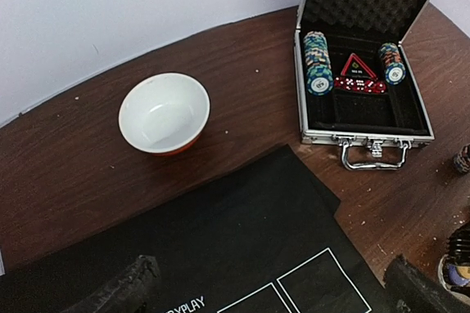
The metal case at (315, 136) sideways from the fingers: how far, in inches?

I'd say 2.1 in to the right.

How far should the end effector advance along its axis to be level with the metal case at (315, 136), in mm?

That'd be 261 mm.

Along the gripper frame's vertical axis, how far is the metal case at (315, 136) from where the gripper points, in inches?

You'd move 2.4 in down.

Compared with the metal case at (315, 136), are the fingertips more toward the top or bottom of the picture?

The fingertips are nearer the bottom of the picture than the metal case at (315, 136).

